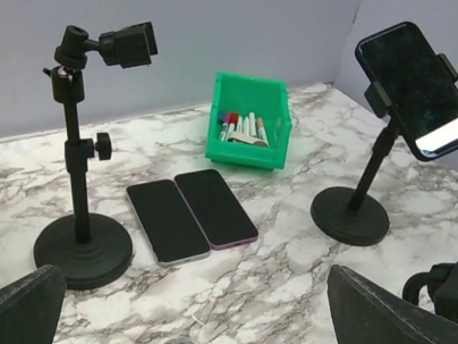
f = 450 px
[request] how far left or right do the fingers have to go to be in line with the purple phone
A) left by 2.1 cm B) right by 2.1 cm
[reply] B)
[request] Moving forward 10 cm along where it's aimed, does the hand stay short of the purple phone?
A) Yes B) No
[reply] A)
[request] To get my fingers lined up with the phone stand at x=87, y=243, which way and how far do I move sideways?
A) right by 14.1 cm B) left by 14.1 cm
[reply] B)
